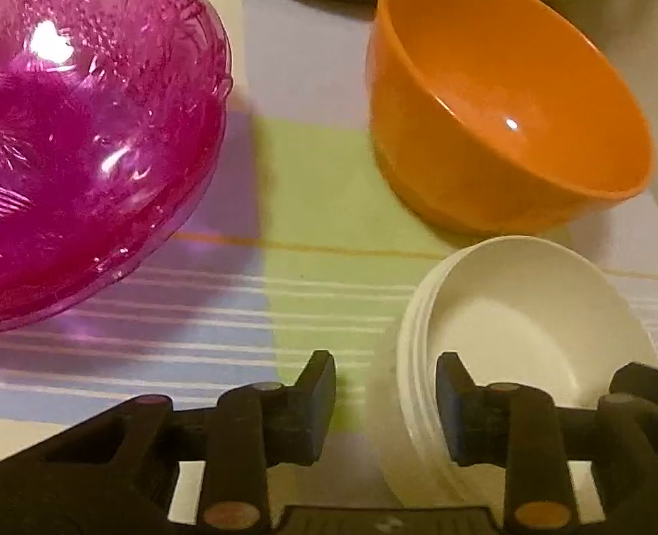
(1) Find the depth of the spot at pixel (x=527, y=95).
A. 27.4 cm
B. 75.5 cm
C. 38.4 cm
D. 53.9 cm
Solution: A.
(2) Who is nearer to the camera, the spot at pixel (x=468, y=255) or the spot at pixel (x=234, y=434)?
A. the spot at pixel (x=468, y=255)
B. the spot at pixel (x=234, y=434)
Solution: B.
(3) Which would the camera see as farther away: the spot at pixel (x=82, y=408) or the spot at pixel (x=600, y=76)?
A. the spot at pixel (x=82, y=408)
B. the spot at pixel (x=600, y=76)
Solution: B.
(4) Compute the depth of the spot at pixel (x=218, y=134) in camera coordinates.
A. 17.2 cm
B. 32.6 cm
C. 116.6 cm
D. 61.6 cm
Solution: A.
